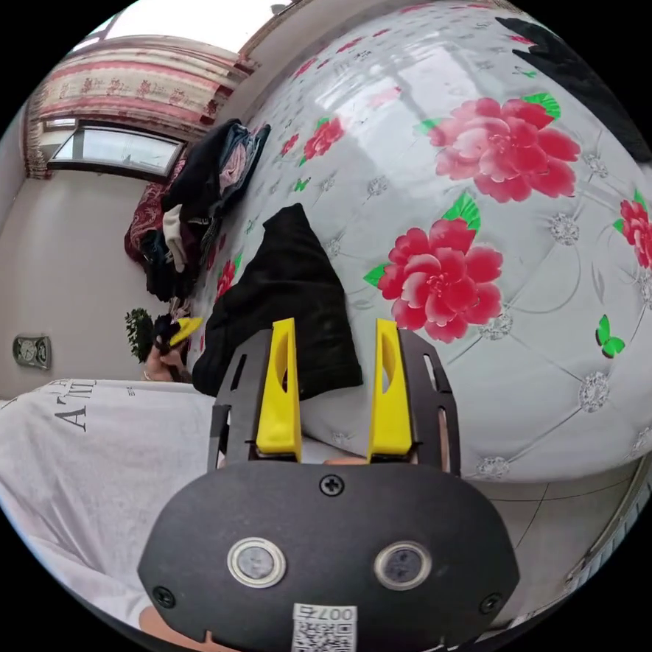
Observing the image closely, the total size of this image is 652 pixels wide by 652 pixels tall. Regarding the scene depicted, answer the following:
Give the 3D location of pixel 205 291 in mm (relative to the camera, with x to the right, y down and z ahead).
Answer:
(-583, -166, 895)

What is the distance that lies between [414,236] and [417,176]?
90 mm

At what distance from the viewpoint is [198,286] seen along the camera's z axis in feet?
3.409

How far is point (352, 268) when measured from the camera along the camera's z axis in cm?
27.5

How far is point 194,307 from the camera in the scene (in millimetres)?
1043

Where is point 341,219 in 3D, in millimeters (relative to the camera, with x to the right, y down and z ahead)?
(24, -166, 298)

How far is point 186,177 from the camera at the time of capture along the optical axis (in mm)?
492

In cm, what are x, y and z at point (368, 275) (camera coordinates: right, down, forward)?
(5.4, -6.4, 25.5)

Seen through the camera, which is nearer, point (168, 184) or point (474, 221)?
point (474, 221)

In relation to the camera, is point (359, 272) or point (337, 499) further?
point (359, 272)

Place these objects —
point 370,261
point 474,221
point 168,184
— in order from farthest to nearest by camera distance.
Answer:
point 168,184 → point 370,261 → point 474,221

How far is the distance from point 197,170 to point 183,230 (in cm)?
37.4

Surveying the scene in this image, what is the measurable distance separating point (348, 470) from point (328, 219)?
34.9cm

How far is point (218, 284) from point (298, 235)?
0.578m

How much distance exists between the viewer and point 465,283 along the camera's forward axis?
0.172 meters

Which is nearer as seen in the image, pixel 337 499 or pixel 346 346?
pixel 337 499

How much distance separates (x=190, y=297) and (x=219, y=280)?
2.196 ft

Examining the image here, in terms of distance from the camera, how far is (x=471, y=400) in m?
0.158

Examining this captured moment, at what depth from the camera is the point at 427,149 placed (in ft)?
0.652

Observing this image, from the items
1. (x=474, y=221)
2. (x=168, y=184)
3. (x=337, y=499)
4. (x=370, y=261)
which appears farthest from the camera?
(x=168, y=184)

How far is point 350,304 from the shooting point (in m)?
0.273

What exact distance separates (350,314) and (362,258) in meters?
0.077

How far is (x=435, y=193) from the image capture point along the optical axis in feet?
0.643
